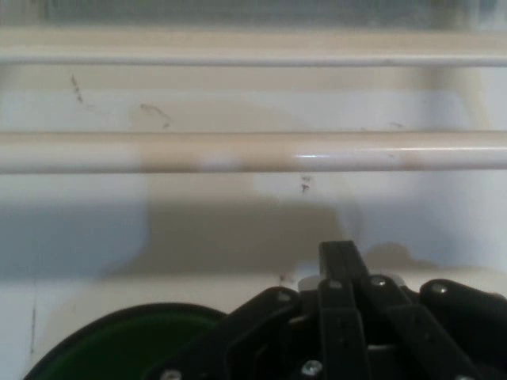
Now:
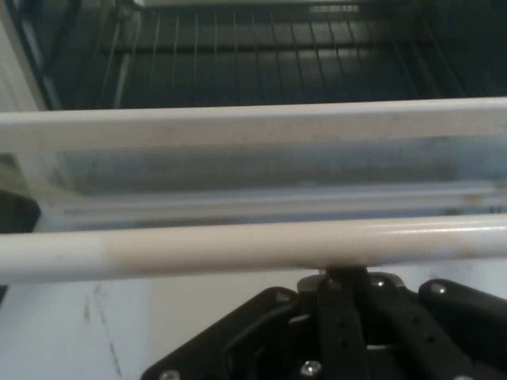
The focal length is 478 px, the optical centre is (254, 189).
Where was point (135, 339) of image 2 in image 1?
[94, 78]
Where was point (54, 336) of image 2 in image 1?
[13, 72]
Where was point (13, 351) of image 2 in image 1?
out of view
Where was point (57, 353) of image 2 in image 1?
[17, 86]
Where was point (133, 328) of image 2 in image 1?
[92, 69]
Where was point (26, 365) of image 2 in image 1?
out of view
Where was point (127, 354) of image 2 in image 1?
[87, 90]
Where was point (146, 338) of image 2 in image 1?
[106, 78]
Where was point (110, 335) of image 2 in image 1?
[69, 74]
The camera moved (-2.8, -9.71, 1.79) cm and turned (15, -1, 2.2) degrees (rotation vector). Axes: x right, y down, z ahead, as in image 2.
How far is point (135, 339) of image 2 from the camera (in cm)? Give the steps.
Match in image 1: (94, 78)
Lens distortion: small
With the camera's turn undone = (94, 78) rotated by (-15, 1, -2.2) degrees = (105, 211)
Shift in y = 211 - 339 = -128 px
Pixels from centre = 211 - 189 = 22 px
Depth = (focal length · move down - pixels from centre · move ahead) / shift = (478 · (-9.71) - 22 · 1.79) / (-128) = (-4641.38 - 39.38) / (-128) = -4680.76 / (-128) = 36.6 cm
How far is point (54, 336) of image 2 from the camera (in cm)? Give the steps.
Match in image 1: (13, 72)
Lens distortion: small
With the camera's turn undone = (13, 72) rotated by (-15, 1, -2.2) degrees = (28, 209)
Shift in y = 209 - 336 = -127 px
Pixels from centre = 209 - 189 = 20 px
Depth = (focal length · move down - pixels from centre · move ahead) / shift = (478 · (-9.71) - 20 · 1.79) / (-127) = (-4641.38 - 35.8) / (-127) = -4677.18 / (-127) = 36.8 cm
